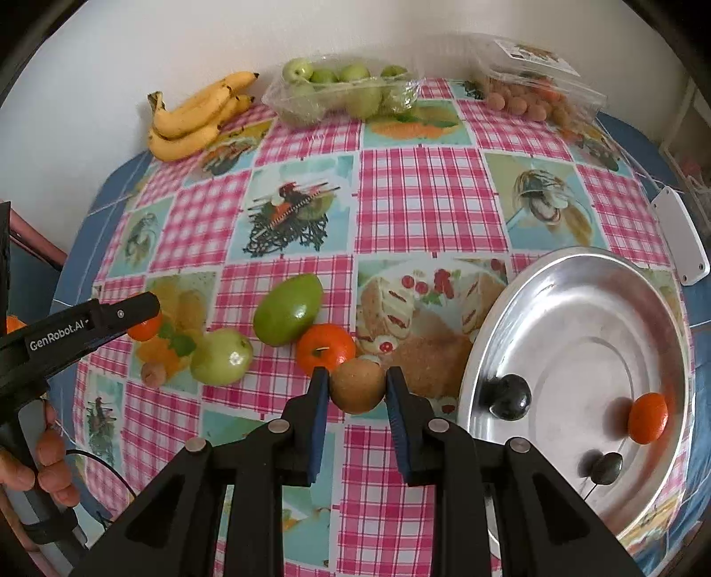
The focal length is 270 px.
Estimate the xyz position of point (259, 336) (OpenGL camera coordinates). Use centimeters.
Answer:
(-6.2, -2.1, -17.2)

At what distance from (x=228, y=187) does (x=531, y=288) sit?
31.0 cm

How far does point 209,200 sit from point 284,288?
189mm

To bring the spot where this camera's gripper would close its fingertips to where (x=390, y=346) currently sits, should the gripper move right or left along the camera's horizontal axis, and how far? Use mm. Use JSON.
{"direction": "right", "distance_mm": 23}

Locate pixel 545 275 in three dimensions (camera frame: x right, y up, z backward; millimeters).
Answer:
(125, 19, -147)

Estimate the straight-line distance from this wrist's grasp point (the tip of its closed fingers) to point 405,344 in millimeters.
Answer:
61

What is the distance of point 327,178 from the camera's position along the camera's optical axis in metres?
0.241

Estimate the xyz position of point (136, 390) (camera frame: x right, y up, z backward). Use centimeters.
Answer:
(-22.5, -8.8, -20.5)

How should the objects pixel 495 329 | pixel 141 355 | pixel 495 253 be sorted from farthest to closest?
pixel 141 355, pixel 495 253, pixel 495 329

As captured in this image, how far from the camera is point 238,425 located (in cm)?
17.8

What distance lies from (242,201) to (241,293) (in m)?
0.108

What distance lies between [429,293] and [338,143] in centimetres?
19.2

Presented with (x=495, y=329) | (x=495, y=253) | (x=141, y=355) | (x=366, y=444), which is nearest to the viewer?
(x=495, y=329)

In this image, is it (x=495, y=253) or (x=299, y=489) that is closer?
(x=299, y=489)

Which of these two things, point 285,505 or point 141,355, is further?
point 141,355

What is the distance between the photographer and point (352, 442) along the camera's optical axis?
0.163 metres

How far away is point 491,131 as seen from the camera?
22.9 centimetres

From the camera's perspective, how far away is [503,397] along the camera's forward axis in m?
0.137

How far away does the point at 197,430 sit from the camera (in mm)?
181

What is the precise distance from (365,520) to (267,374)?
5.01 inches

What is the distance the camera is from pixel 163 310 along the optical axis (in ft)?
0.753

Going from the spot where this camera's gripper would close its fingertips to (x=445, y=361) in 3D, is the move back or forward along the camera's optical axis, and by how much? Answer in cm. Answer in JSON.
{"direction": "forward", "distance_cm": 4.1}

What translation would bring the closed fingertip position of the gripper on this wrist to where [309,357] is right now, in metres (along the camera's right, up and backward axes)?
(-0.028, 0.005, -0.030)

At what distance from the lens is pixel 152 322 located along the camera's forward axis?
0.512 feet

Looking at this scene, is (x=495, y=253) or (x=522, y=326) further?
(x=495, y=253)

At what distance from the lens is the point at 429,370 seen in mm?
170

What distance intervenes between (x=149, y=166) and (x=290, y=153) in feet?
1.151
